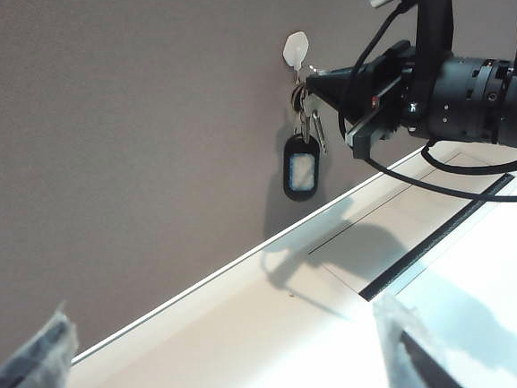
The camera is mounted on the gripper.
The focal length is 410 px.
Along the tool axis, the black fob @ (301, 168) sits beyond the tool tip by 0.325 metres.
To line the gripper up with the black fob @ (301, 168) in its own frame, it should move 0.046 metres to the right and 0.130 metres down.
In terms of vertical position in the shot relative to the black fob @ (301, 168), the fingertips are further down.
